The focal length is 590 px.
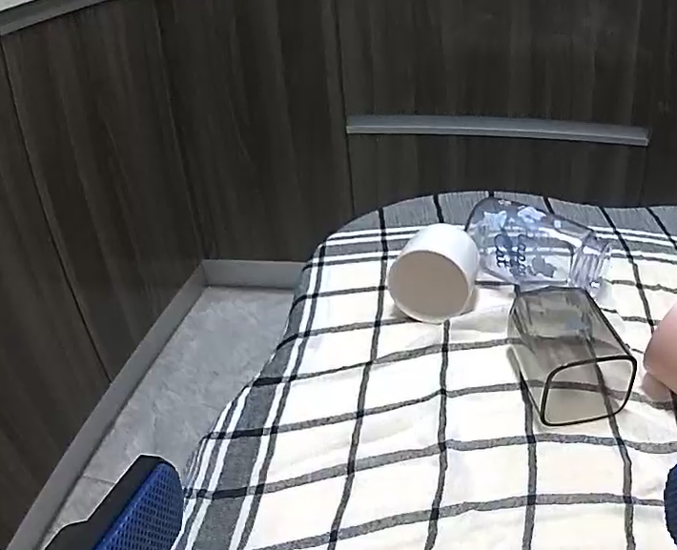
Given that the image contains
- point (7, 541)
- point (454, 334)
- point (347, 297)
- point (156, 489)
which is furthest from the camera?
point (7, 541)

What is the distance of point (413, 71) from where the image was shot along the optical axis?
1.042m

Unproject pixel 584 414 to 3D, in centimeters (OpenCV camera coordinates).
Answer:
(16.7, 9.6, 37.1)

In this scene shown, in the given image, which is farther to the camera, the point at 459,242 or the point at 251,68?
the point at 251,68

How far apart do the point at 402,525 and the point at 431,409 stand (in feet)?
0.323

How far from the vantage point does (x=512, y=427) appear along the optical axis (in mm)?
370

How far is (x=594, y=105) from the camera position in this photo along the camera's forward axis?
0.982 m

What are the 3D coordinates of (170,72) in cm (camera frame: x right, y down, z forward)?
(-36.6, -42.5, 116.1)

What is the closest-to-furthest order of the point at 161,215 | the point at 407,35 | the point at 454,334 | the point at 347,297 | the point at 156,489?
1. the point at 156,489
2. the point at 454,334
3. the point at 347,297
4. the point at 407,35
5. the point at 161,215

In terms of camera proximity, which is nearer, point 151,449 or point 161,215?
point 151,449

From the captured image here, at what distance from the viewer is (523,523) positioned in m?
0.305

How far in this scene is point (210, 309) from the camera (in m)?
1.386

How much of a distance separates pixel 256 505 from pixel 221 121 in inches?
38.96

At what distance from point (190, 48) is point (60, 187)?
0.419m

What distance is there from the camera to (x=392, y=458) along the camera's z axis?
361 millimetres

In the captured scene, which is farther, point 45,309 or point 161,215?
point 161,215

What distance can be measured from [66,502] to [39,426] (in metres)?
0.174

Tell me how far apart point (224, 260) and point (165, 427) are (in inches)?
18.07

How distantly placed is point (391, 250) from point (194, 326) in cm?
86.4

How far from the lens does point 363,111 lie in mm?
1112

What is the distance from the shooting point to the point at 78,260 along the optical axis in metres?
0.955

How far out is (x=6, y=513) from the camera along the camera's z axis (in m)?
0.756

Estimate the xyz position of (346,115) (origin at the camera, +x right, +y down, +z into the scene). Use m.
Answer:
(0.011, -0.312, 1.126)
